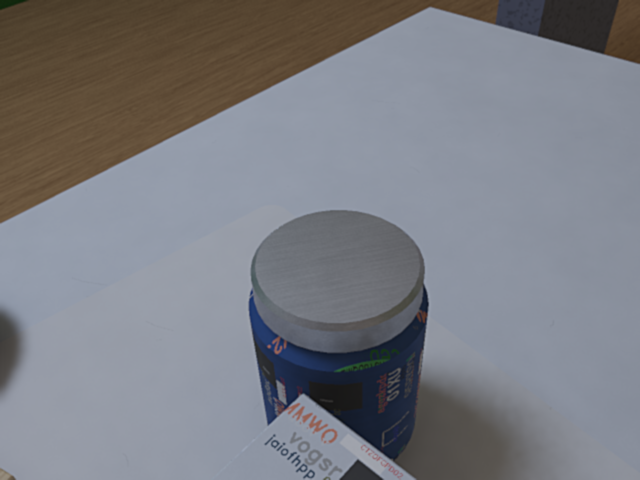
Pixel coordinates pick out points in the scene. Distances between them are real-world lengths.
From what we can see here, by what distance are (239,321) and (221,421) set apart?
0.207ft

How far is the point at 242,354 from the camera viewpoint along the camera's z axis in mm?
322

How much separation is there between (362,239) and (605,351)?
165 mm

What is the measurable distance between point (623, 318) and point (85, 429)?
0.932 feet

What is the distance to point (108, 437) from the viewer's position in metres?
0.288

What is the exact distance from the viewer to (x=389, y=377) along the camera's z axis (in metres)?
0.222

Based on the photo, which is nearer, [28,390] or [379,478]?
[379,478]

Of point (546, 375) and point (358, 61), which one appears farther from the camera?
point (358, 61)

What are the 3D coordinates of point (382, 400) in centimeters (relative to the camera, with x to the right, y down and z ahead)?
(2.4, 6.0, 22.9)

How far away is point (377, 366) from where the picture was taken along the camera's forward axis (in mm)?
214

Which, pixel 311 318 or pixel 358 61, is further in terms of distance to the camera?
pixel 358 61

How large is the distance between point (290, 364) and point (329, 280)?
33mm

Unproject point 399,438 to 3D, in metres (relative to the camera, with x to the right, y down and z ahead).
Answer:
(0.034, 0.084, 0.258)

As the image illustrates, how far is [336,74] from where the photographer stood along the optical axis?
56.4 cm

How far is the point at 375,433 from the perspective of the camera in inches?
9.54

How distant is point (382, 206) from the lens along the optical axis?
41.3 cm

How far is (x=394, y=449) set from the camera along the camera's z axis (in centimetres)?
26.1

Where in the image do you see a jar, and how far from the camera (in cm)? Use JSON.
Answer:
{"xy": [342, 322], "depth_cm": 20.2}
